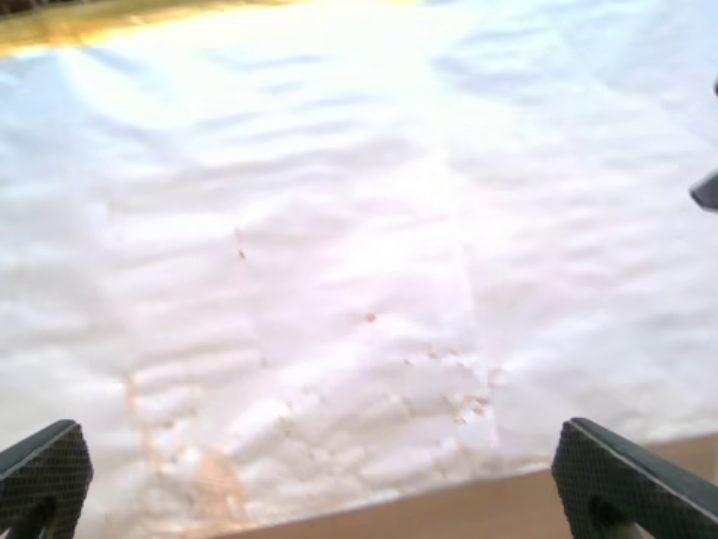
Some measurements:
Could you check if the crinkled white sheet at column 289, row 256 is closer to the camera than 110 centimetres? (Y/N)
Y.
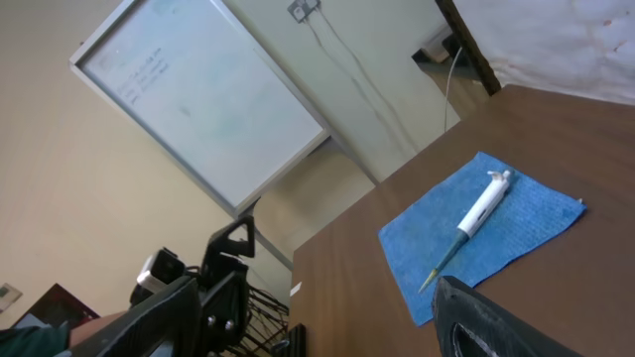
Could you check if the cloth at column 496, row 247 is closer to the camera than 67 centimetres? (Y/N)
Y.
